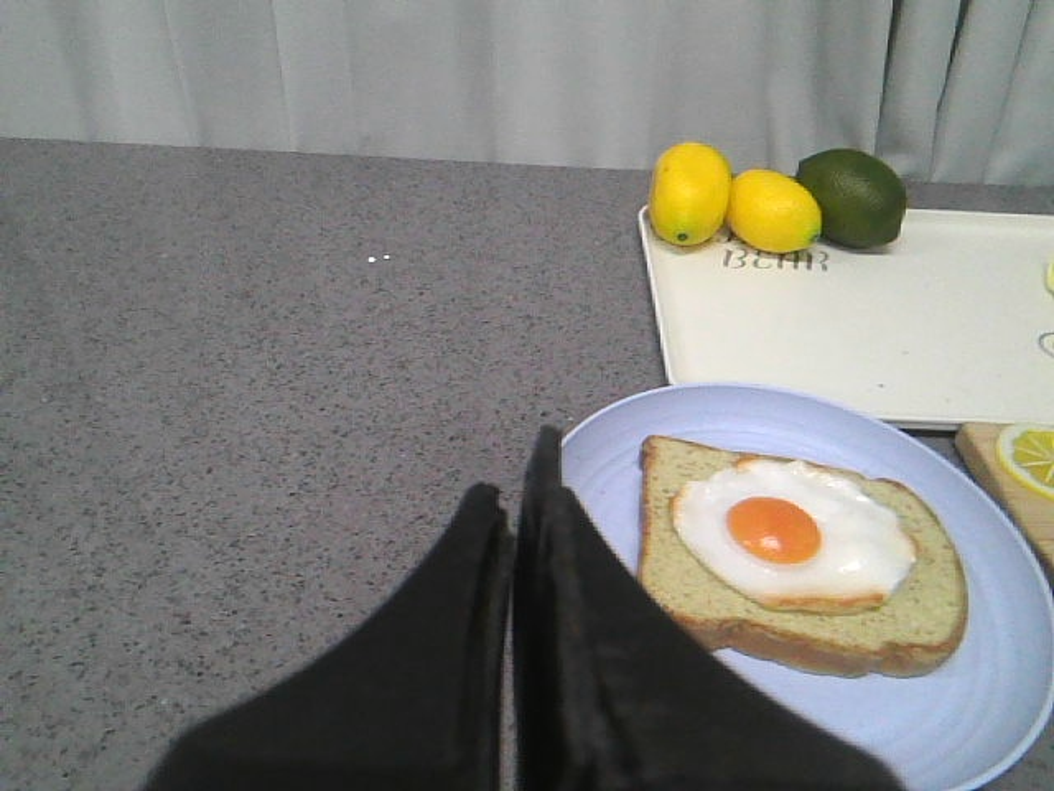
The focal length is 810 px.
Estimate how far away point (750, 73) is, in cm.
69.3
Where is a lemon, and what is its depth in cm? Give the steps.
Location: (774, 213)
Edge pixels: (730, 203), (820, 221)
Size in pixels = √((820 − 730)² + (221 − 203)²) = 92 px
Actual size ≈ 6.6 cm
Depth = focal length × actual size / size in pixels = 810 × 6.6 / 92 = 58.1 cm
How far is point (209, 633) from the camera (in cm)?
35.0
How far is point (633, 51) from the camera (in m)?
0.681
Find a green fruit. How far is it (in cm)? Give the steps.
Location: (858, 190)
Edge pixels: (835, 148), (879, 244)
Size in pixels = √((879 − 835)² + (244 − 148)²) = 106 px
Actual size ≈ 8.0 cm
Depth = focal length × actual size / size in pixels = 810 × 8.0 / 106 = 61.1 cm
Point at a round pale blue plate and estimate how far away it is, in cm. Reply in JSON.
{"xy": [949, 729], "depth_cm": 32.3}
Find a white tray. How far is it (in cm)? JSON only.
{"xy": [924, 330], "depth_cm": 55.0}
